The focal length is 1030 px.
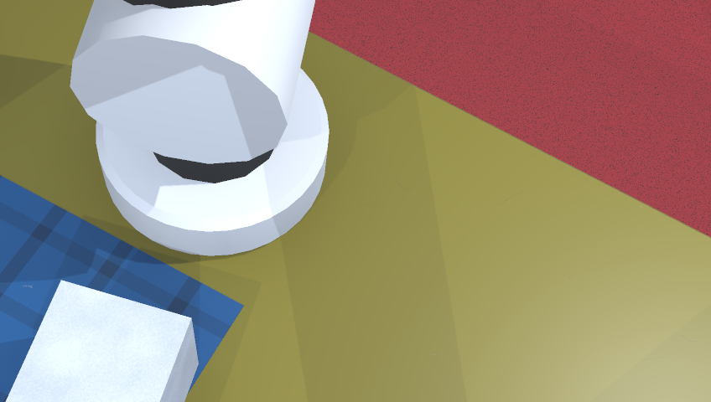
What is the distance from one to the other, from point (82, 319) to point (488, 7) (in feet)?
4.522

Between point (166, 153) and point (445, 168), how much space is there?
0.166 meters

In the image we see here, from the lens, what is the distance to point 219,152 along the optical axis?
1.430 ft

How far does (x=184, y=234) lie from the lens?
19.22 inches

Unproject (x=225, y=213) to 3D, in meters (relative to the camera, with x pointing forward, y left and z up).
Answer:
(0.484, 0.061, -0.006)

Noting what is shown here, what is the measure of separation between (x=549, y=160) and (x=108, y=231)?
9.24 inches

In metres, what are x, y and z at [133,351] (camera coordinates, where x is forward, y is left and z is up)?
(0.424, 0.092, -0.062)

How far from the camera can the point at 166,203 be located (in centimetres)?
48.4

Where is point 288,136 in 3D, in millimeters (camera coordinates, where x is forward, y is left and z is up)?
(507, 33, 32)

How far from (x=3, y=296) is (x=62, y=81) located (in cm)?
12.6

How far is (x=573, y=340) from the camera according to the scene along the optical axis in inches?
19.94

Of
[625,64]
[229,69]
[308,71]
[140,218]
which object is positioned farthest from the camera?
[625,64]

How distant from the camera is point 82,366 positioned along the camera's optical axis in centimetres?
42.0

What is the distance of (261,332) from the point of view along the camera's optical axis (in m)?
0.495

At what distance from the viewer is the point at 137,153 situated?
496 mm

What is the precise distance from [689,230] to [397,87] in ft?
0.571

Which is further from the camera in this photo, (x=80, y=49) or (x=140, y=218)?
(x=140, y=218)

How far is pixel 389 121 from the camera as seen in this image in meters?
0.558

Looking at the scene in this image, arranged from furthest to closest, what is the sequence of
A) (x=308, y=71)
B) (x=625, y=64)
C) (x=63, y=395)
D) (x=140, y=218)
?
(x=625, y=64), (x=308, y=71), (x=140, y=218), (x=63, y=395)

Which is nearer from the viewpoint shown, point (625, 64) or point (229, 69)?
point (229, 69)

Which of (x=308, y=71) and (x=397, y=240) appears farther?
(x=308, y=71)

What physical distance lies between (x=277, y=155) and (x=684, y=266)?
218mm

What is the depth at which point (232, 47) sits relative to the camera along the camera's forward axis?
0.378m
